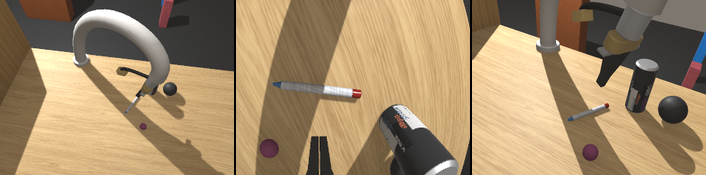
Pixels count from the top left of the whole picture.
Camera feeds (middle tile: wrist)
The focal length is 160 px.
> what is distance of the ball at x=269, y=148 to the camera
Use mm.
Maybe 198 millimeters.
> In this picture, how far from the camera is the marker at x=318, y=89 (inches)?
I'd estimate 7.8 inches.
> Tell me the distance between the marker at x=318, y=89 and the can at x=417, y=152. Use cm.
roughly 13.9 centimeters
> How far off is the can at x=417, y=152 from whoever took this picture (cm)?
13.8 centimeters.
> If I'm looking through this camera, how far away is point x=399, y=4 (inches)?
Approximately 7.7 inches.
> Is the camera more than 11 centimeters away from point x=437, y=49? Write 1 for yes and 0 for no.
1
